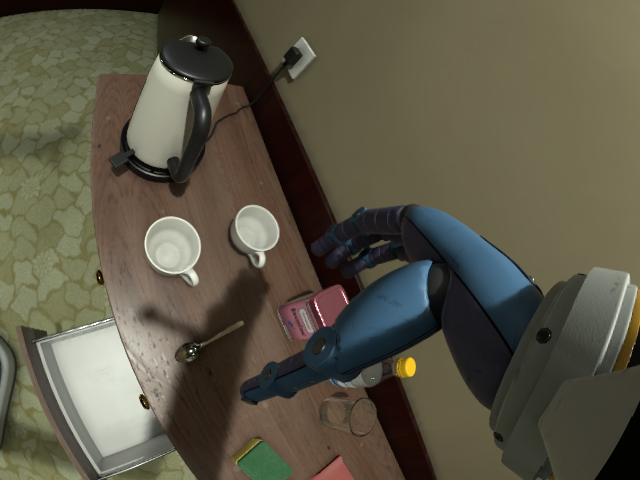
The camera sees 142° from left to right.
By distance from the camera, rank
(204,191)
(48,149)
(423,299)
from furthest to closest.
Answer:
(48,149) > (204,191) > (423,299)

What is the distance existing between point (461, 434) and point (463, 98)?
667 millimetres

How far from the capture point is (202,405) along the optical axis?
1.038 ft

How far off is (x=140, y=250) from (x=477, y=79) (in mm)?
598

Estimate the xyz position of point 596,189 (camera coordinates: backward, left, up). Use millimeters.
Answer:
(-206, -390, 71)

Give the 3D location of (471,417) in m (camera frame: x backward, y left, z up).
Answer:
(-0.382, -0.316, -0.370)

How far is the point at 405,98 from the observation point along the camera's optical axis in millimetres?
383

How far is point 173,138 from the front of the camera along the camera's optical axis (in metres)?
0.336

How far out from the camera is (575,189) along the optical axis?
0.760ft

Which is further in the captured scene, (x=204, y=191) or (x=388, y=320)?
(x=204, y=191)

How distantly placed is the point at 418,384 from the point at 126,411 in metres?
0.812

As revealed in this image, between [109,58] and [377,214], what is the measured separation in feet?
7.164

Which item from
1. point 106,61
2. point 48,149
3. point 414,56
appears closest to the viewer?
point 414,56

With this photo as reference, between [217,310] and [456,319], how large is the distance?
40.7 cm

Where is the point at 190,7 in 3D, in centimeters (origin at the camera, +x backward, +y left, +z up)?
(-89.9, 73.3, 131.6)

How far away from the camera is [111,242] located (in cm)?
31.2

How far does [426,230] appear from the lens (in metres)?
0.101

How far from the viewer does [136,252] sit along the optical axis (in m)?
0.338

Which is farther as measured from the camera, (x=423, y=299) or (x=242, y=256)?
(x=242, y=256)

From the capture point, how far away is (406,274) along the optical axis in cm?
8.6

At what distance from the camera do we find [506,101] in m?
0.274

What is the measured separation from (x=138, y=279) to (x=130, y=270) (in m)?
0.019
